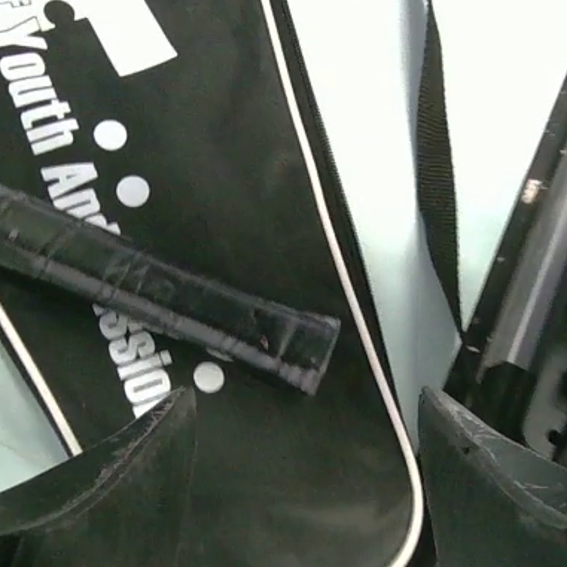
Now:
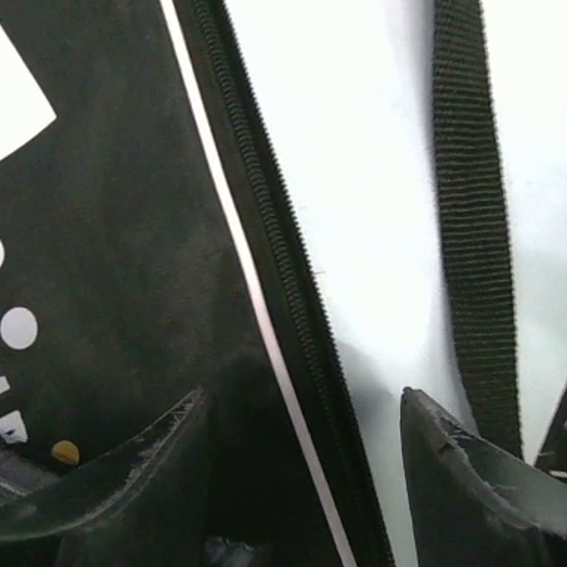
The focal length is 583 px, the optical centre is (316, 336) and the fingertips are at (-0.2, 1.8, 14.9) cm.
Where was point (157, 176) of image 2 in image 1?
[251, 108]
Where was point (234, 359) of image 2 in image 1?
[303, 235]
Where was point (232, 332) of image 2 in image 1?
[302, 218]
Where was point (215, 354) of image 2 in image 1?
[288, 230]
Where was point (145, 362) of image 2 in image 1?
[234, 227]
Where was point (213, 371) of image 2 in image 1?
[286, 240]
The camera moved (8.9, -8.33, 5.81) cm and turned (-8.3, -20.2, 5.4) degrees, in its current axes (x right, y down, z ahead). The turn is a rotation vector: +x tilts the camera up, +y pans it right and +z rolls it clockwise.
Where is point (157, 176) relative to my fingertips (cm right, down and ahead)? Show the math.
Same point in image 1: (251, 108)
Lens distortion: small
Corrected for the turn = (251, 108) rotated by (8.3, 20.2, -5.4) degrees = (435, -4)
Shift in x = 435 − 157 = 278 px
Pixels from centre = 435 − 316 = 119 px
Depth = (focal length × move right − pixels from centre × move ahead) / shift = (583 × 8.9 − 119 × 5.81) / 278 = (5188.7 − 691.39) / 278 = 4497.31 / 278 = 16.2 cm
Right of the camera = (x − centre x) × depth / focal length = (157 − 316) × 16.2 / 583 = -4.4 cm
Down from the camera = (y − centre y) × depth / focal length = (176 − 336) × 16.2 / 583 = -4.4 cm
Offset = (right, down, depth) − fingertips = (-4.4, -4.4, 16.2) − (-0.2, 1.8, 14.9) = (-4.2, -6.2, 1.3) cm
Between the fingers? no
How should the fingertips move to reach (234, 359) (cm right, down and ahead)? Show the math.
Same point in image 1: (303, 235)
Lens distortion: small
Corrected for the turn = (303, 235) rotated by (8.3, 20.2, -5.4) degrees = (505, 128)
Shift in x = 505 − 234 = 271 px
Pixels from centre = 505 − 316 = 189 px
Depth = (focal length × move right − pixels from centre × move ahead) / shift = (583 × 8.9 − 189 × 5.81) / 271 = (5188.7 − 1098.09) / 271 = 4090.61 / 271 = 15.1 cm
Right of the camera = (x − centre x) × depth / focal length = (234 − 316) × 15.1 / 583 = -2.1 cm
Down from the camera = (y − centre y) × depth / focal length = (359 − 336) × 15.1 / 583 = 0.6 cm
Offset = (right, down, depth) − fingertips = (-2.1, 0.6, 15.1) − (-0.2, 1.8, 14.9) = (-1.9, -1.2, 0.2) cm
Between the fingers? maybe
